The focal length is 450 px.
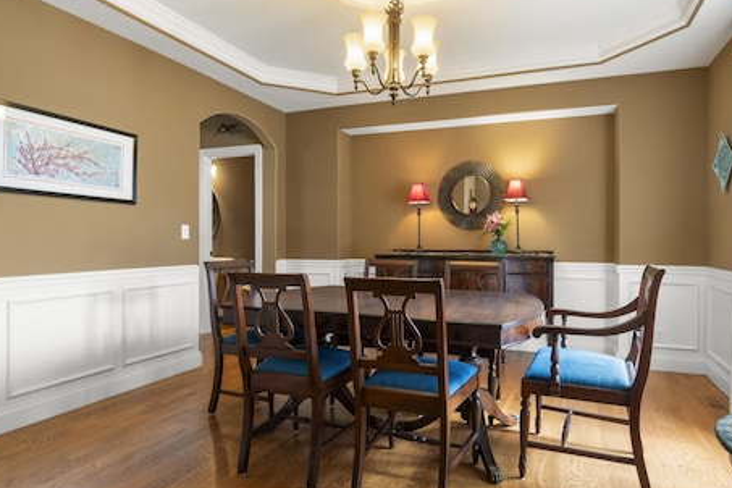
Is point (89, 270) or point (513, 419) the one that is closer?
point (513, 419)

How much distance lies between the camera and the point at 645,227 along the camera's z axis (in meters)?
3.54

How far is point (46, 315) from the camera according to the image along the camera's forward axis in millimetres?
2931

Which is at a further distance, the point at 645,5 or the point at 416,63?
the point at 416,63

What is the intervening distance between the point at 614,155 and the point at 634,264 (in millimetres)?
998

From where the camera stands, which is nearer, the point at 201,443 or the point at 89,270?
the point at 201,443

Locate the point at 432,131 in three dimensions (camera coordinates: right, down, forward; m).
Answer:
(0.71, -1.16, 4.59)

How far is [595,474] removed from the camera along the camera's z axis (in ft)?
6.46

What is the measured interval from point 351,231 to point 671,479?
368cm

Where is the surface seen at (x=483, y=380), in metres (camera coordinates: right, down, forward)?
(0.92, 1.04, 3.34)

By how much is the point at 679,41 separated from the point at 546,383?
8.72ft

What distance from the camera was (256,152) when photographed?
499 centimetres

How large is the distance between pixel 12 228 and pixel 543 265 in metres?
3.70

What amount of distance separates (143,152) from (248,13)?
4.13 ft

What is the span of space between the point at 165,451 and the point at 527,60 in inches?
143

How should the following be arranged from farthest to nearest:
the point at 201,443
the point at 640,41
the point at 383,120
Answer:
1. the point at 383,120
2. the point at 640,41
3. the point at 201,443

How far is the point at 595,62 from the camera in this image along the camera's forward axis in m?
3.33

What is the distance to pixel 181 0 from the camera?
301 cm

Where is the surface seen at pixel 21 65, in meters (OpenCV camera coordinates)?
(-1.93, -1.02, 2.80)

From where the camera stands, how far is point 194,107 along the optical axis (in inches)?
154

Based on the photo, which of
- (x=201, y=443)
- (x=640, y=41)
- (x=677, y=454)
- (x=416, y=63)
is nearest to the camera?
(x=677, y=454)

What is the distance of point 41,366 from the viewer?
291cm

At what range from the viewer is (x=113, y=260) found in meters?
3.32
